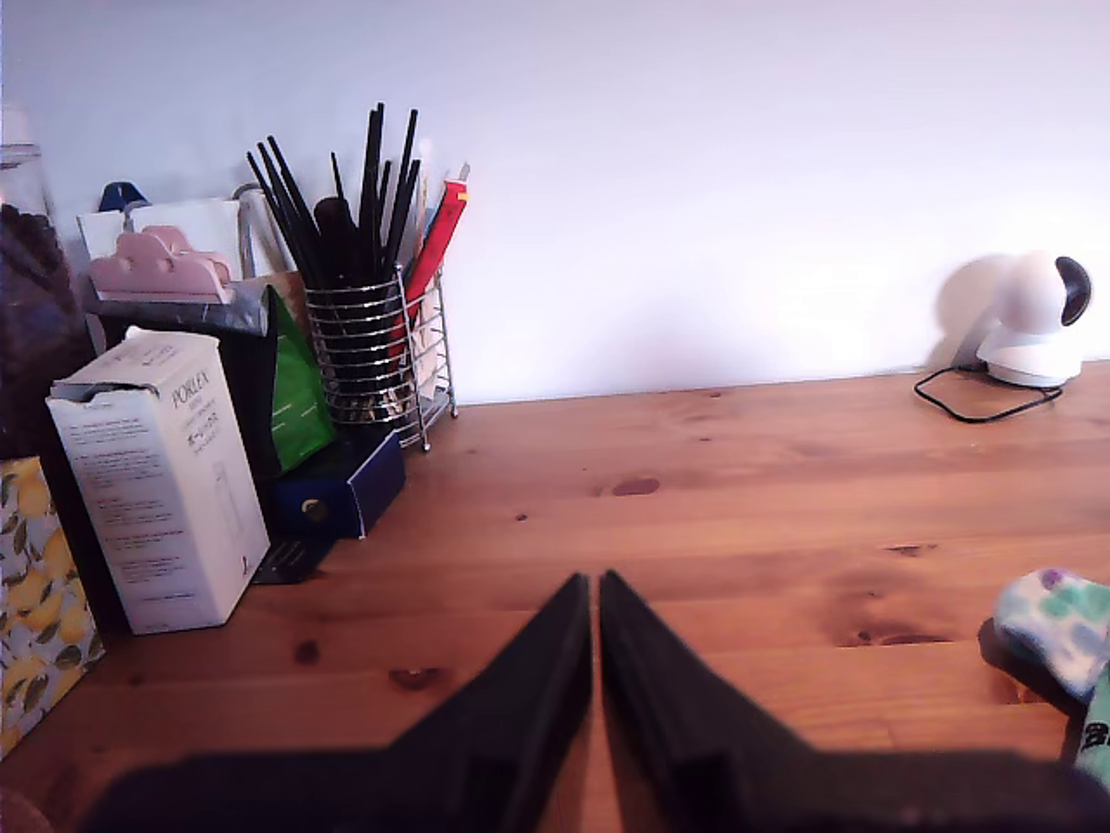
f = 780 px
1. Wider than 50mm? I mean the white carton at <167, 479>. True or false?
true
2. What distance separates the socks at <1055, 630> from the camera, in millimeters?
Looks like 363mm.
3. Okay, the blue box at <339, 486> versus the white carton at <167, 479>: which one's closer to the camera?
That would be the white carton.
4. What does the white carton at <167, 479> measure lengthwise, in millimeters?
178mm.
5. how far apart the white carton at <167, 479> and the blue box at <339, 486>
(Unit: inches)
I get 5.2in.
